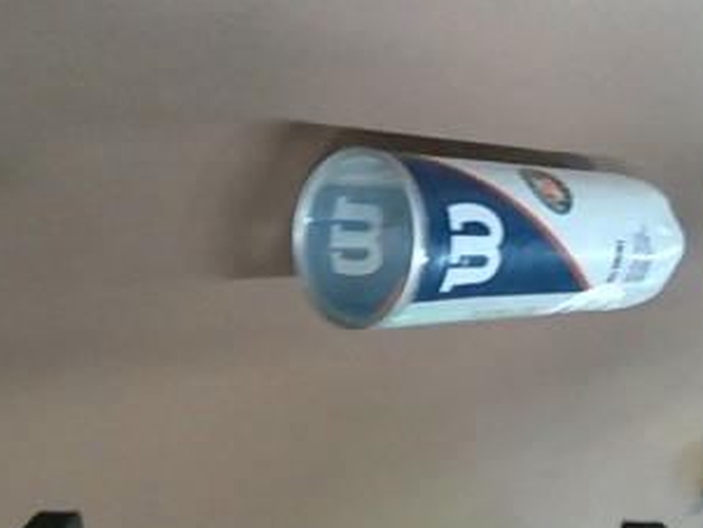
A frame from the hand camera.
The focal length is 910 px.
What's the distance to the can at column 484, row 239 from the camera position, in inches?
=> 14.4 in.
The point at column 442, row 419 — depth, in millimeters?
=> 566 mm.
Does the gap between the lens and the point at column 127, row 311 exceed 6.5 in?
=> Yes.
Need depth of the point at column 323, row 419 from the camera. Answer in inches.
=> 19.4 in.
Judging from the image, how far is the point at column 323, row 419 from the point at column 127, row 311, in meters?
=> 0.154 m.
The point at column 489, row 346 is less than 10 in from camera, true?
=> No.
